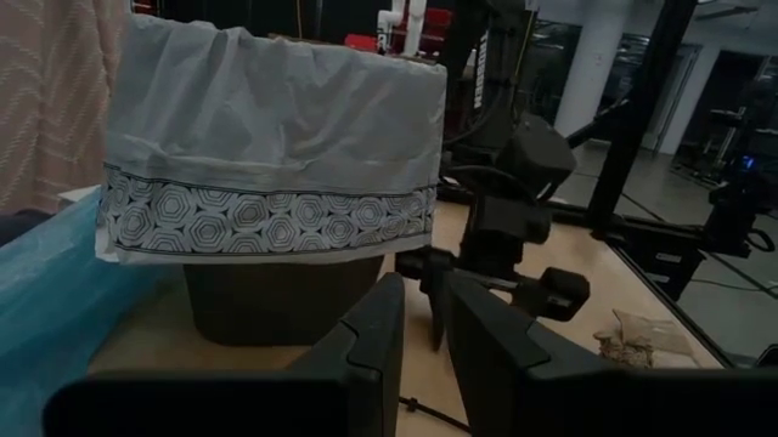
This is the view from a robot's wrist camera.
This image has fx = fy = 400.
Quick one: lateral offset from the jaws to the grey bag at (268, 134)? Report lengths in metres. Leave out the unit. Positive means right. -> -0.08
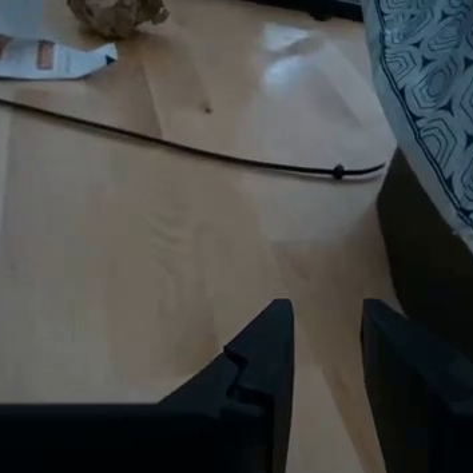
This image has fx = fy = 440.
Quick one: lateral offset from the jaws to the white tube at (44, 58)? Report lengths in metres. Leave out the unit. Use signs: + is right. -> -0.17
